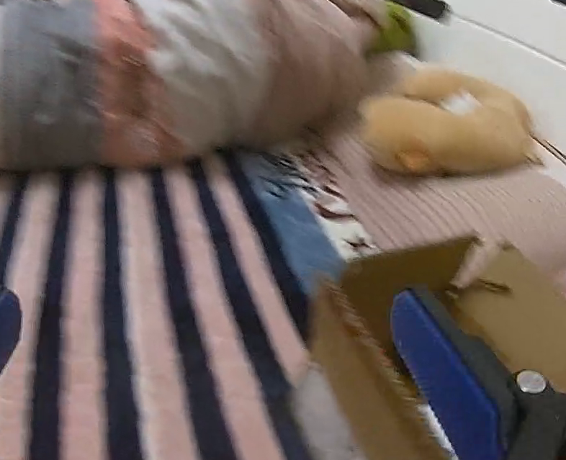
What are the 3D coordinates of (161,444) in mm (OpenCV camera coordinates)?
(-91, 182, 327)

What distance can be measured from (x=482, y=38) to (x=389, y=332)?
0.798m

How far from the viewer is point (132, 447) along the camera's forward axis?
318mm

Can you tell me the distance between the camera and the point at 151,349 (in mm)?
405

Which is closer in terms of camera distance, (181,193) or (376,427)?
(376,427)

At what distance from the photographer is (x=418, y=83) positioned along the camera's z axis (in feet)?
2.480

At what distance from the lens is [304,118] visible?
0.745 meters

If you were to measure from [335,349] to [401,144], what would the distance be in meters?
0.383

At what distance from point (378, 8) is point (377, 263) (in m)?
0.620

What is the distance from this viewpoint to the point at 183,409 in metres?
0.360

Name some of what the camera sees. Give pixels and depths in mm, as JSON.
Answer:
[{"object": "tan plush toy", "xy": [446, 122], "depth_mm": 595}, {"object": "rolled duvet", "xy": [8, 83], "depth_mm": 481}, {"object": "striped blanket", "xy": [93, 263], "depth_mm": 484}, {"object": "cardboard box", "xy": [382, 399], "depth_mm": 228}]

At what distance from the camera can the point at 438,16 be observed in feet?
3.216

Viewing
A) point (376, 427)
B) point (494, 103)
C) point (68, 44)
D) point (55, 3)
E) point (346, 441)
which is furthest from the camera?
point (494, 103)

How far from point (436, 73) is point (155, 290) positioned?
2.089 ft

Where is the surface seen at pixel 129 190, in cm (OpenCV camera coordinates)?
(-22.2, -5.5, 61.5)

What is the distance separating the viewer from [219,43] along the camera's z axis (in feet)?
1.821

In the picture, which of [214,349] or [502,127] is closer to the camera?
[214,349]

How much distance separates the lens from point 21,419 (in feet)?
0.997
